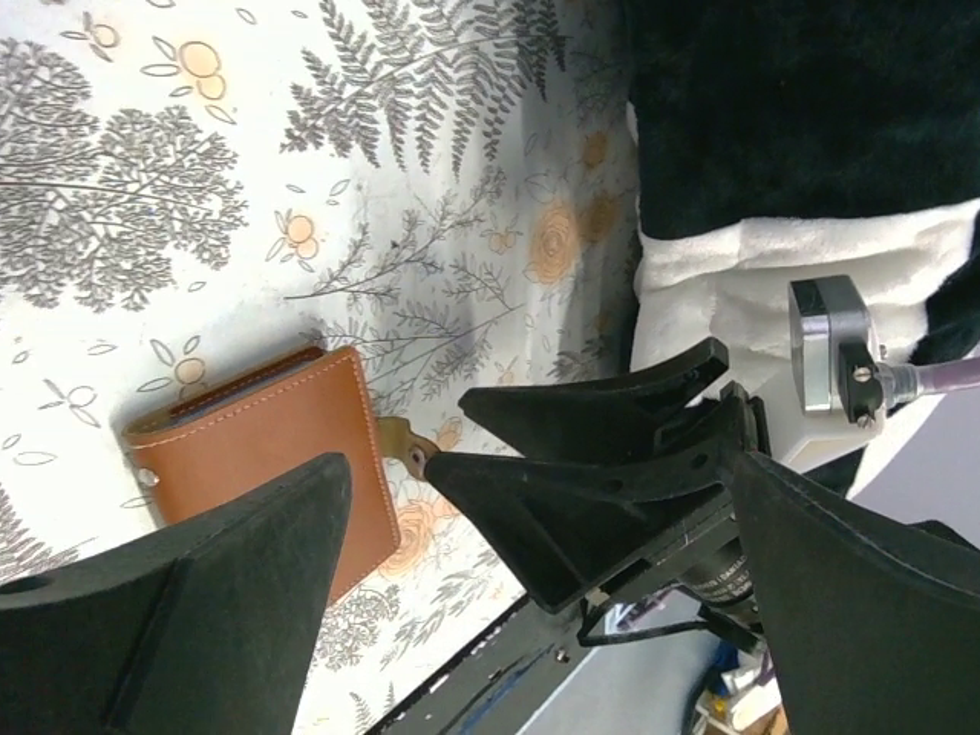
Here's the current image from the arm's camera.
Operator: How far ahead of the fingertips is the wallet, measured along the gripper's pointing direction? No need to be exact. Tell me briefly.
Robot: 0.04 metres in the pointing direction.
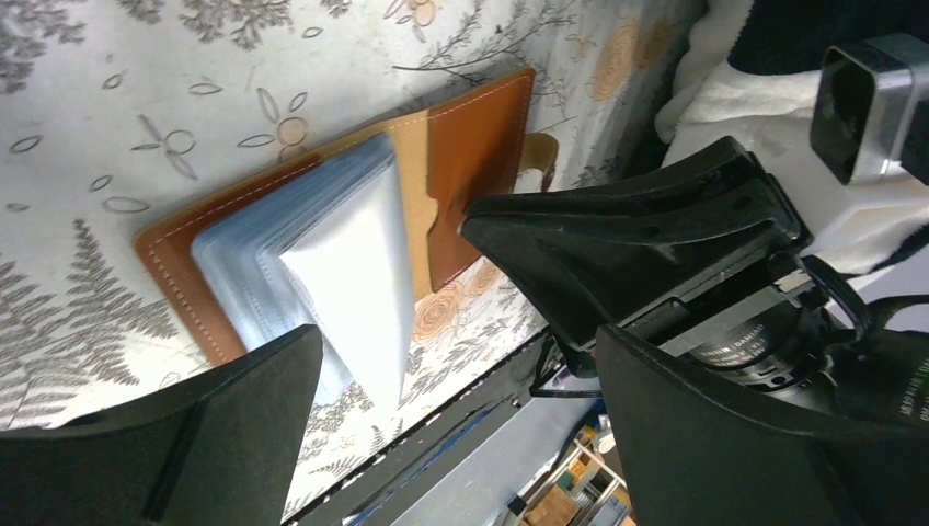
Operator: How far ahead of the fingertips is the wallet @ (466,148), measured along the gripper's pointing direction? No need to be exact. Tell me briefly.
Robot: 0.08 metres in the pointing direction.
